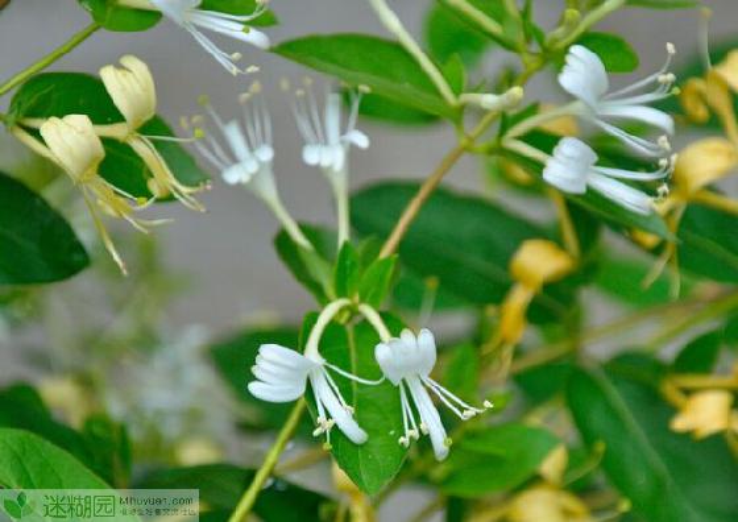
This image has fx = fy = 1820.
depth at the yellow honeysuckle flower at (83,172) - 40.5 cm
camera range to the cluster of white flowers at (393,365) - 40.4 cm
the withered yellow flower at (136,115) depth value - 41.4 cm
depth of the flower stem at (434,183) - 46.4 cm
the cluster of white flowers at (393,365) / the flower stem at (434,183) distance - 7.5 cm
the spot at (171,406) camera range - 67.5 cm
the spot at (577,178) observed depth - 42.5 cm
